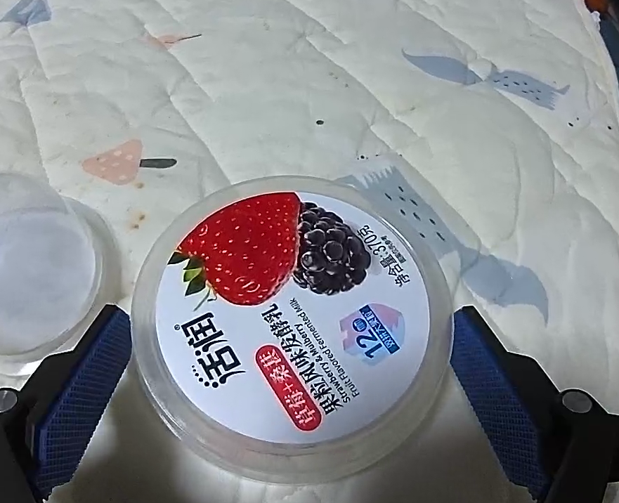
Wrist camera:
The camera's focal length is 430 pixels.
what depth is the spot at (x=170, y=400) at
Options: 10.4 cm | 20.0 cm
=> 10.4 cm
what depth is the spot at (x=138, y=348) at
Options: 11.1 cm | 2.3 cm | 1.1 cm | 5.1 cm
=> 11.1 cm
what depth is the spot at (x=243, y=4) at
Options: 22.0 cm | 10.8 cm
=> 22.0 cm
